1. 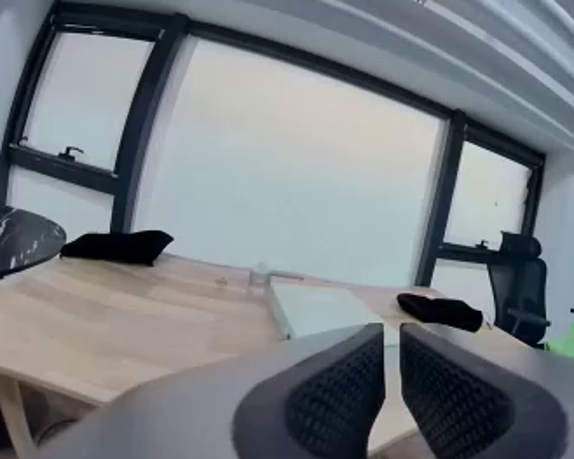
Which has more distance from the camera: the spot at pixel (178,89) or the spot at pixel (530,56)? spot at pixel (178,89)
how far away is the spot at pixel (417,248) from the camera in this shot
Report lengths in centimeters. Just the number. 142.8
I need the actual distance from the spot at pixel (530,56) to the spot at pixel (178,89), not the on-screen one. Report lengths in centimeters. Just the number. 176.9
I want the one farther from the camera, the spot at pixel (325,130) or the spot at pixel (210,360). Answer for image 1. spot at pixel (325,130)
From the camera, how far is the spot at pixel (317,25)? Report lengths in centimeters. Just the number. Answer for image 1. 93.1
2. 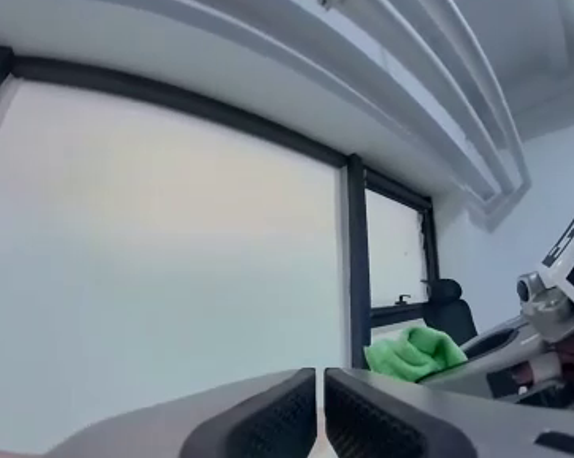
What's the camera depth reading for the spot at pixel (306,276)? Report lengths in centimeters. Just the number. 101.8
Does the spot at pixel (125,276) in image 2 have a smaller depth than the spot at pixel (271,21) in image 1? Yes
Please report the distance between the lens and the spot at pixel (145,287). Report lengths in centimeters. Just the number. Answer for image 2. 69.7
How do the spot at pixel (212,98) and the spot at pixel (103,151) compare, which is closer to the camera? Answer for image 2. spot at pixel (103,151)
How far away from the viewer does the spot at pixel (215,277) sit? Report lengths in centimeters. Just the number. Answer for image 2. 81.9
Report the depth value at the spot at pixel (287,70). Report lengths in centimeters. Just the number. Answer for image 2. 76.8
